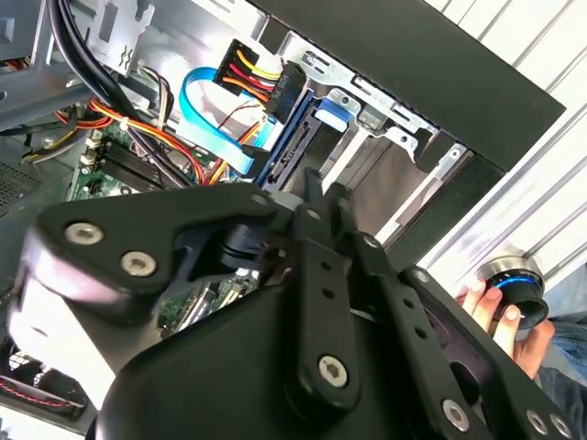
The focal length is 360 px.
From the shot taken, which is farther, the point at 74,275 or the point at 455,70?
the point at 455,70

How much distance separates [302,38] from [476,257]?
0.338 m

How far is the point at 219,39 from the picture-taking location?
1.018 ft

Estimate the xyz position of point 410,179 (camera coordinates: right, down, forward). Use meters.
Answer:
(0.072, -0.024, 0.222)

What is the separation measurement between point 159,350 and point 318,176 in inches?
4.36

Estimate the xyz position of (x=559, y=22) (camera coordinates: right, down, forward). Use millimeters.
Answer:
(216, -158, 290)

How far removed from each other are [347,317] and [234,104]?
29.5 centimetres

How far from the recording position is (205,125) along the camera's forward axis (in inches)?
6.15

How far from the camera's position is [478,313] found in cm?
38.3

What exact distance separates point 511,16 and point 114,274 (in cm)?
35.2

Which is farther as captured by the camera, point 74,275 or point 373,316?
point 373,316

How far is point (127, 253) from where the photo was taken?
7.2 cm

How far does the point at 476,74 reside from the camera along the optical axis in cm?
15.1

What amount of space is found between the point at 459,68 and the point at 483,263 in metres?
0.312

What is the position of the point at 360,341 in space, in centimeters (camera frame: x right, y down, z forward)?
(1.6, 2.9, 8.6)

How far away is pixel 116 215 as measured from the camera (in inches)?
3.11

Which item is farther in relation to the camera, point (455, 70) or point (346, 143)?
point (346, 143)

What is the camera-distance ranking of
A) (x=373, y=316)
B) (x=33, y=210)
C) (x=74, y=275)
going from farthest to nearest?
(x=33, y=210) → (x=373, y=316) → (x=74, y=275)

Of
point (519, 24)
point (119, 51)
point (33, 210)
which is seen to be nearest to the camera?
point (119, 51)

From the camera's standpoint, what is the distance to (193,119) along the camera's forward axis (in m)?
0.154

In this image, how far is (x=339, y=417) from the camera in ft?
0.198

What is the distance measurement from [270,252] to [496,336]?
1.170 feet

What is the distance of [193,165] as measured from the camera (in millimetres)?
282
